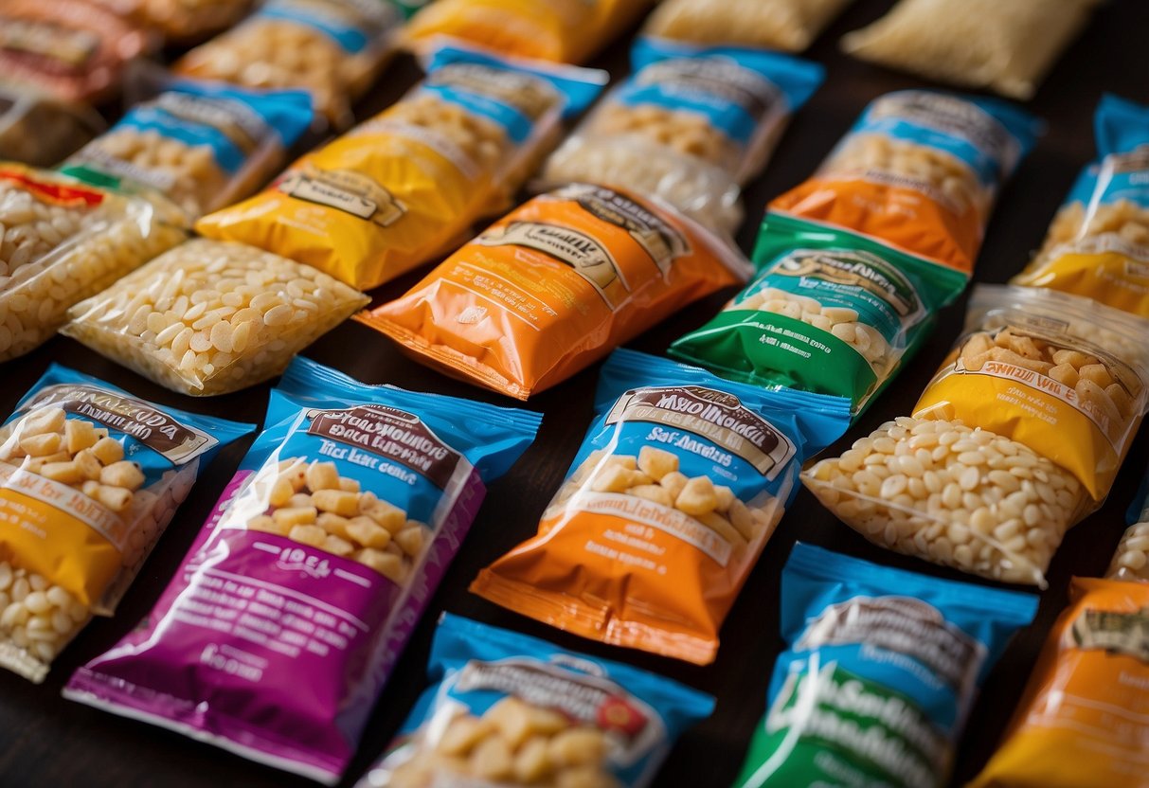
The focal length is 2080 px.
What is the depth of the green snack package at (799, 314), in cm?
77.6
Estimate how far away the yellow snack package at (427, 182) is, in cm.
83.8
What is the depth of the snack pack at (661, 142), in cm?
88.3
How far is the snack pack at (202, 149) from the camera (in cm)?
86.3
